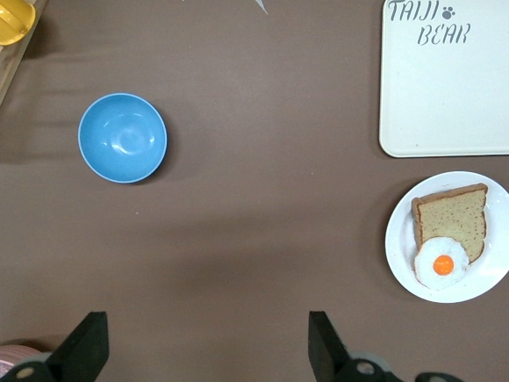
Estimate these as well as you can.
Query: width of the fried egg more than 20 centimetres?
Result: No.
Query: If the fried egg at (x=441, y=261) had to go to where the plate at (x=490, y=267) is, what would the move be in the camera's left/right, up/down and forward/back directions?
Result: Right: 8.9 centimetres, down: 1.3 centimetres and forward: 1.3 centimetres.
